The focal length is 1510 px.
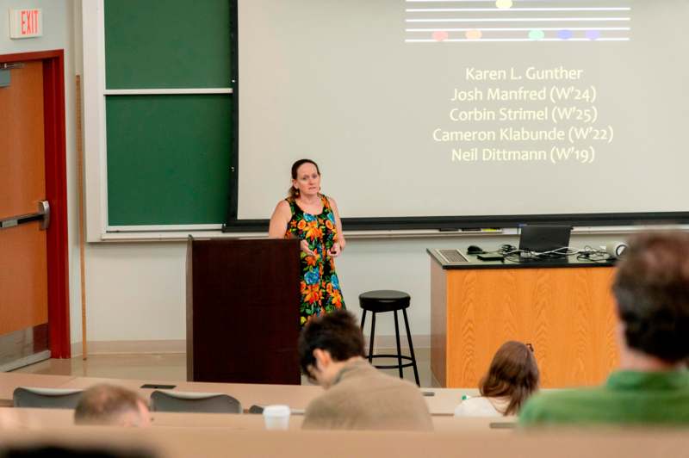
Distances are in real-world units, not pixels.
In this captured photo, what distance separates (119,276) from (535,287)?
3775mm

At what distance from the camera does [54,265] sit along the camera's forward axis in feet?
36.8

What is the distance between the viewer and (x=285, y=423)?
4.22 metres

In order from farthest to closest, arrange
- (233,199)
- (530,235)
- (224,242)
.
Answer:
(233,199), (530,235), (224,242)

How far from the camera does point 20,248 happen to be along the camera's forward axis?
35.7ft

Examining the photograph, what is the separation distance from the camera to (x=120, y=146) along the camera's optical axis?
1107 centimetres

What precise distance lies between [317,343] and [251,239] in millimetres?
3595

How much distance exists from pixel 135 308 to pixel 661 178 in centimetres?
406

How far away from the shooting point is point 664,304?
196 centimetres

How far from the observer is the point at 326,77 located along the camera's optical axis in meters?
11.1

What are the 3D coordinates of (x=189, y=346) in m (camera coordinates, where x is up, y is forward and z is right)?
(-0.62, 7.96, -0.82)

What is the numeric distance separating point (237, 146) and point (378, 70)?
118cm

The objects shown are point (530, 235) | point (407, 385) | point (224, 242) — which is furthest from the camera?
point (530, 235)

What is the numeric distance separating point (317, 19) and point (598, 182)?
7.91 ft

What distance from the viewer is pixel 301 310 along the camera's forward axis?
897 cm

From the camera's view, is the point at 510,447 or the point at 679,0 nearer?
the point at 510,447

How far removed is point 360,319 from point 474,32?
7.67ft

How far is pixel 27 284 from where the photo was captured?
36.3ft

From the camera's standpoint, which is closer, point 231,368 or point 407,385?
point 407,385

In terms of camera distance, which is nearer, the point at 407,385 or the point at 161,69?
the point at 407,385

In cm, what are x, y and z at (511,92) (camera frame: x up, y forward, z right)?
(101, 1118, 123)

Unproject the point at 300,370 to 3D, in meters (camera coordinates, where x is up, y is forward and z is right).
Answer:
(-0.74, 7.85, -0.23)

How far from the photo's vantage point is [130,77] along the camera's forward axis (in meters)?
11.0
